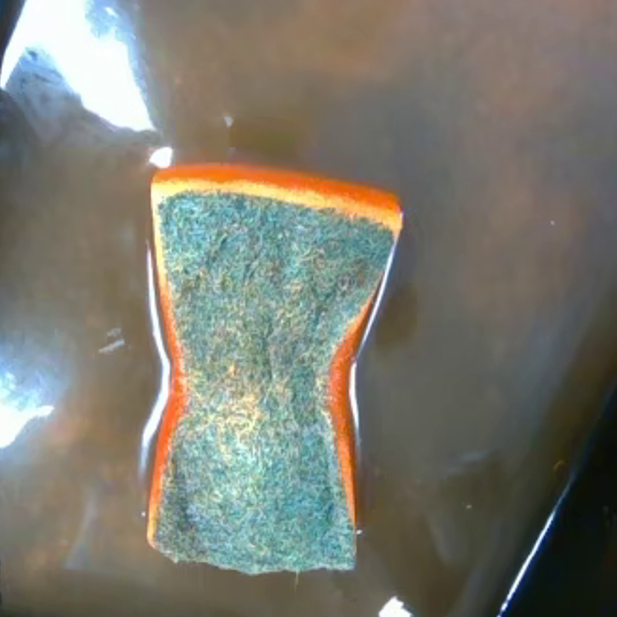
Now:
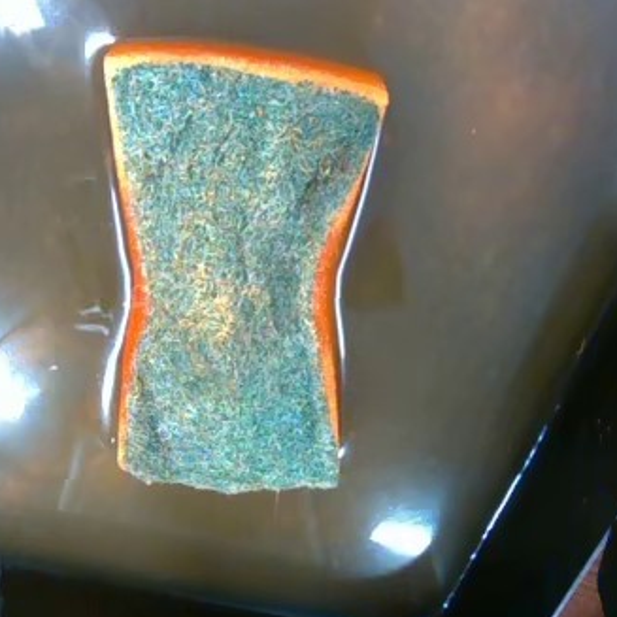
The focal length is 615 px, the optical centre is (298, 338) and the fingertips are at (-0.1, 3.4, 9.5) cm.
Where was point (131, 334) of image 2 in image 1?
[167, 420]
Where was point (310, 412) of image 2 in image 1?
[327, 497]
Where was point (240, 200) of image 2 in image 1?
[267, 310]
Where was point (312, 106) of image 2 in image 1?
[334, 232]
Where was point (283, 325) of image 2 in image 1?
[302, 417]
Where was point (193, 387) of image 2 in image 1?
[221, 475]
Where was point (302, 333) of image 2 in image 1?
[319, 423]
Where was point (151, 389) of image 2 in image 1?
[184, 472]
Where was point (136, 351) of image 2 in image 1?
[172, 436]
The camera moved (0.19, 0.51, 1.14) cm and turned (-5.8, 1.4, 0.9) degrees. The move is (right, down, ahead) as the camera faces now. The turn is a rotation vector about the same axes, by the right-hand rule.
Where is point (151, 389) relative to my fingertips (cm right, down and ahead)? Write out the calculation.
In image 1: (184, 472)
Lens distortion: small
With the camera's turn undone = (184, 472) rotated by (5.8, -1.4, -0.9) degrees = (172, 410)
Disparity in x = 172 − 151 = 21 px
Pixels from centre = 172 − 298 = -126 px
Depth = (focal length × move right − pixels from centre × move ahead) / disparity = (615 × 0.19 − (-126) × 1.14) / 21 = (116.85 − (-143.64)) / 21 = 260.49 / 21 = 12.4 cm
Right of the camera = (x − centre x) × depth / focal length = (151 − 298) × 12.4 / 615 = -3.0 cm
Down from the camera = (y − centre y) × depth / focal length = (389 − 338) × 12.4 / 615 = 1.0 cm
Offset = (right, down, depth) − fingertips = (-3.0, 1.0, 12.4) − (-0.1, 3.4, 9.5) = (-2.9, -2.4, 2.9) cm
Is that point where the fingertips would close? no
